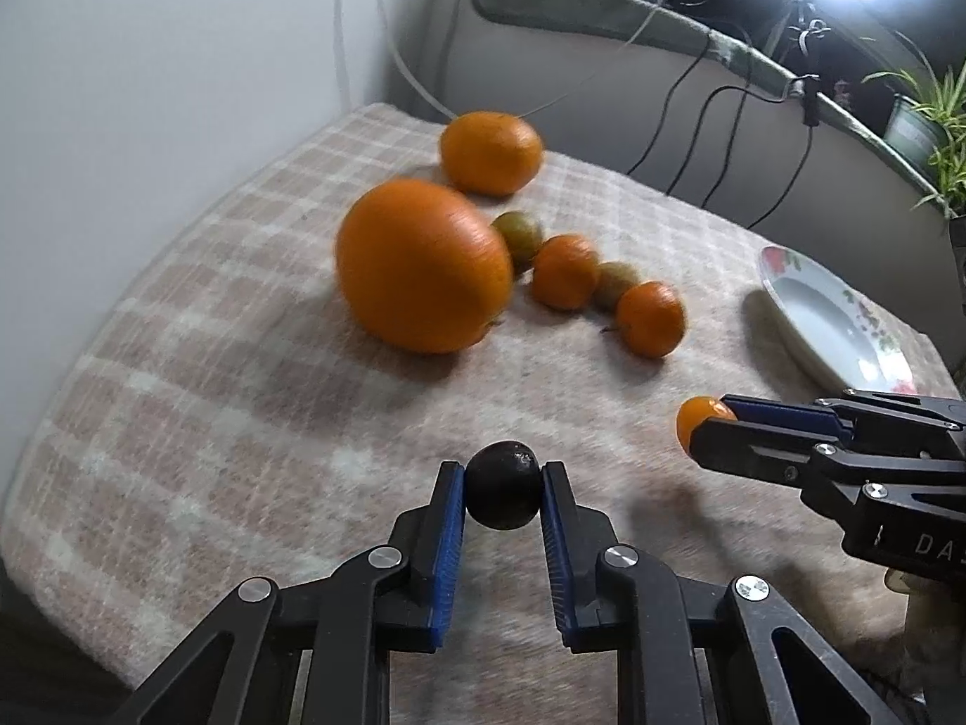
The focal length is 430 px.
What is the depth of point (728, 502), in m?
0.16
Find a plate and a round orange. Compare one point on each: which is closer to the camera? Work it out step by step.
Plate: pixel (833, 332), depth ≈ 28.9 cm
Round orange: pixel (423, 269), depth ≈ 14.6 cm
Comparison: 14.6 < 28.9
Answer: round orange
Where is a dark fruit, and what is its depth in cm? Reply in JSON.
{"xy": [501, 475], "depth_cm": 11.2}
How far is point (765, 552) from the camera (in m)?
0.15
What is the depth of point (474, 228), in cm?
15.7
